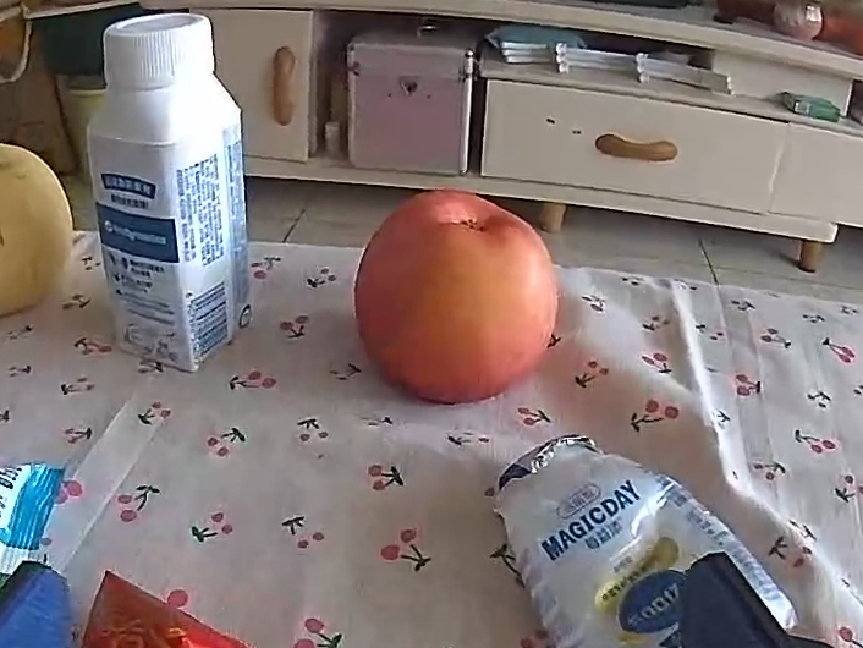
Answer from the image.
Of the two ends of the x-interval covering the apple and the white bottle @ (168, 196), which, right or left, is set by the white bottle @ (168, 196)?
Left.
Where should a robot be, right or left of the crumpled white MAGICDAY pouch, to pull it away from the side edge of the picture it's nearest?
Left.
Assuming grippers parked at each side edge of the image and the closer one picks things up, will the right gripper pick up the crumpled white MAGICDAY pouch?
Yes.
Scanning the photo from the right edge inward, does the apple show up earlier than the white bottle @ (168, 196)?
Yes.
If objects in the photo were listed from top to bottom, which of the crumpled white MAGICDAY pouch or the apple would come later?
The crumpled white MAGICDAY pouch.
